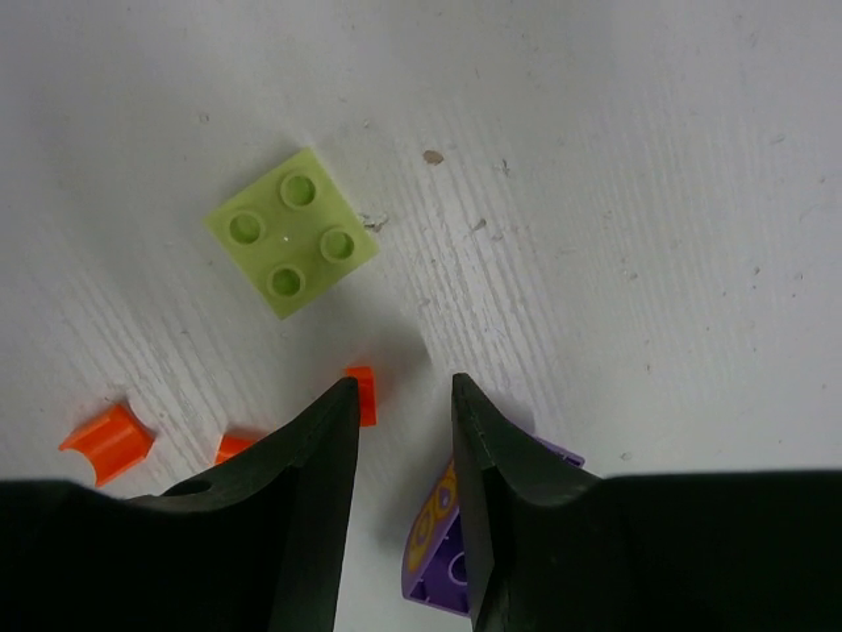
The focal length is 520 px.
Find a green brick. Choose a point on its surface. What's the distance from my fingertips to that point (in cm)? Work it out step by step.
Where the fingertips would meet: at (405, 387), depth ≈ 14.9 cm
Green brick: at (291, 231), depth ≈ 12.8 cm
Forward = object depth - fingertip depth = 12.8 - 14.9 = -2.1 cm
Right of the fingertips ≈ -2.7 cm
Down from the fingertips ≈ -4.1 cm
Straight-line distance = sqrt(forward^2 + right^2 + down^2) = sqrt((-2.1)^2 + (-2.7)^2 + (-4.1)^2) = 5.3 cm
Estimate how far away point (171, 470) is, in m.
0.16
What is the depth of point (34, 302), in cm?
13.7
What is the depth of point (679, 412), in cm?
19.3
